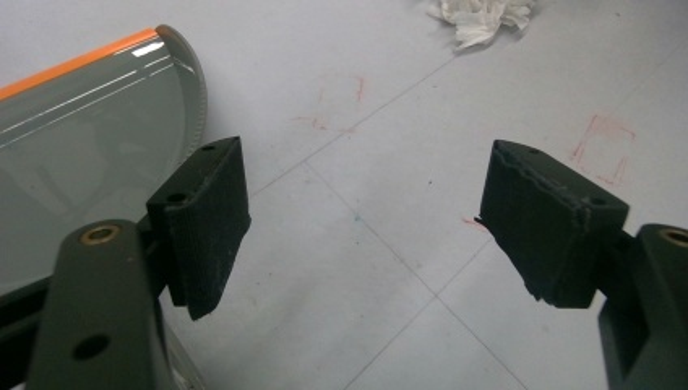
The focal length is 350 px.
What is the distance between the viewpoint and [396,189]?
181 millimetres

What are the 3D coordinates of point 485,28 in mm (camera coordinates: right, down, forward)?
(98, -115, 242)

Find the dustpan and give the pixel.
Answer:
[83,155]

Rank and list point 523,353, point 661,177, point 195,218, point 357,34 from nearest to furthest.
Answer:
point 195,218 → point 523,353 → point 661,177 → point 357,34

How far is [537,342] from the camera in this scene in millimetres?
148

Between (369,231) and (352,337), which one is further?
(369,231)

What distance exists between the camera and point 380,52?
0.747ft

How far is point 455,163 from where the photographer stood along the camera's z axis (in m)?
0.19

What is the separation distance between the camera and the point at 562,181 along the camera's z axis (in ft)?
0.27

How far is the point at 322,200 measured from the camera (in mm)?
176

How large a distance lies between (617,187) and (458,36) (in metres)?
0.13

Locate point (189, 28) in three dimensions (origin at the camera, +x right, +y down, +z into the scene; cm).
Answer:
(-10.3, -11.0, 23.1)

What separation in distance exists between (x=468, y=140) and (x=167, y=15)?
21.3 cm

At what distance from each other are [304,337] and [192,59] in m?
0.16

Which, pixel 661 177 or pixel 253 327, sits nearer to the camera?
pixel 253 327

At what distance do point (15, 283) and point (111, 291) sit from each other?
0.14 m

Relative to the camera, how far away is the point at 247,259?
0.526ft

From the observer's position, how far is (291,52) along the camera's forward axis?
22.4 cm
